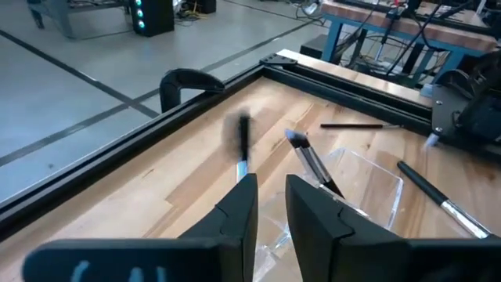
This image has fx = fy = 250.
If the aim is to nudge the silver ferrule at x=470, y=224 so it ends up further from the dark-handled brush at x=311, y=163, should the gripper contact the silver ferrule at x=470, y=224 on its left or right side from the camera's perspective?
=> left
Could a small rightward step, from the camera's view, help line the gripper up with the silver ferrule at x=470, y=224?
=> yes
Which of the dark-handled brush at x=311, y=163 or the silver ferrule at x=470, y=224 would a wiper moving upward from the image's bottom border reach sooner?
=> the silver ferrule
